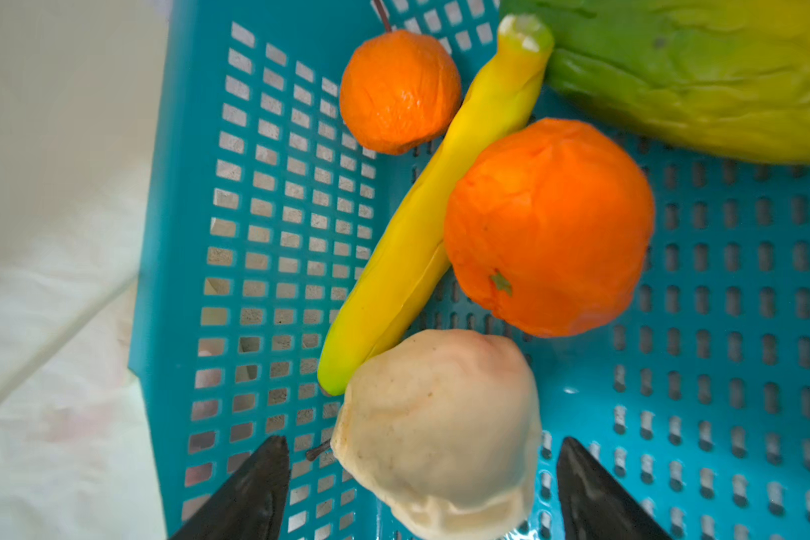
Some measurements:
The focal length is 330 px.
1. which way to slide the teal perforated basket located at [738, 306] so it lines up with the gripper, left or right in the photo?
left
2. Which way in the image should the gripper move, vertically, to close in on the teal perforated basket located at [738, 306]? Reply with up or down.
up
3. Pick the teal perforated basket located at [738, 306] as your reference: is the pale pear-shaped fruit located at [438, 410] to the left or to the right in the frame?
left
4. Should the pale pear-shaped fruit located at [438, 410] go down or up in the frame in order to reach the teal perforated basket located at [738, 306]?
up
